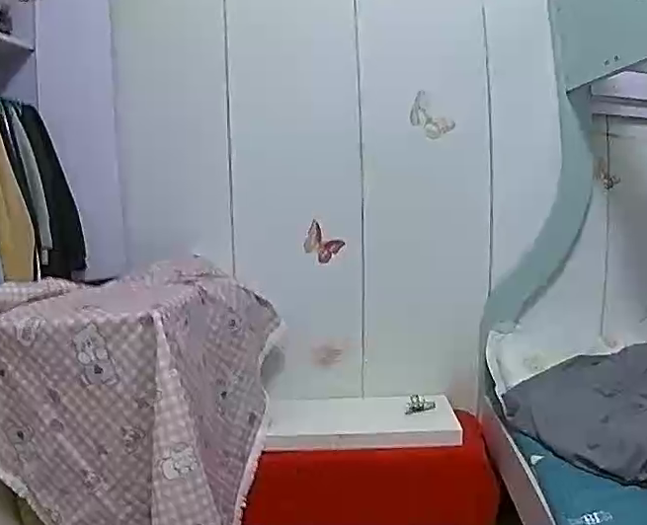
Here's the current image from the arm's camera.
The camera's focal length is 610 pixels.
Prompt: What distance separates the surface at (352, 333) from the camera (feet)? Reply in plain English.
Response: 6.1 ft or so.

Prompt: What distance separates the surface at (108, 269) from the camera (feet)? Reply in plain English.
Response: 5.8 ft or so.

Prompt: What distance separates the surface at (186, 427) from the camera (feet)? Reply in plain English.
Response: 3.7 ft or so.

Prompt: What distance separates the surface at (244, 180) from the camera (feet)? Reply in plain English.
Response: 6.0 ft or so.

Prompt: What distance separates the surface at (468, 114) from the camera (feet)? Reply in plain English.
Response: 5.8 ft or so.

